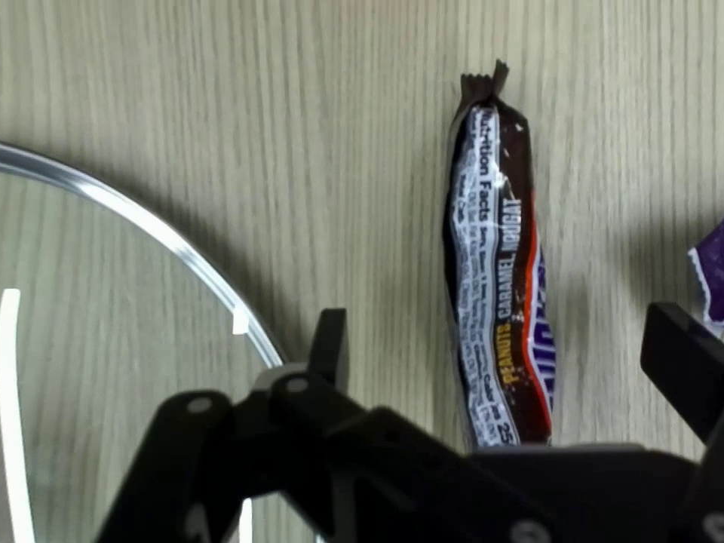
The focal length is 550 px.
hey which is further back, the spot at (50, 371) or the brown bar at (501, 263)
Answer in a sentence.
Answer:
The spot at (50, 371) is further.
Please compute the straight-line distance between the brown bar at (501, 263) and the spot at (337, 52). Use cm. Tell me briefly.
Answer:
Close to 9.0 cm.
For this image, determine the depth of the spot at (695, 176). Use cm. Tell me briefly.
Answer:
Roughly 18.1 cm from the viewpoint.
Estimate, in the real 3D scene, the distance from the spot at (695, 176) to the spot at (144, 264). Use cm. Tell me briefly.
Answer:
Approximately 19.1 cm.
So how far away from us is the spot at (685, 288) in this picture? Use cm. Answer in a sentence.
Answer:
I'd estimate 18.4 cm.
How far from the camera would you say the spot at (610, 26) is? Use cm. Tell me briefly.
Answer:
Estimated at 17.9 cm.
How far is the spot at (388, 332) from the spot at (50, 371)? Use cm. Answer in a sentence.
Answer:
They're about 12.0 cm apart.
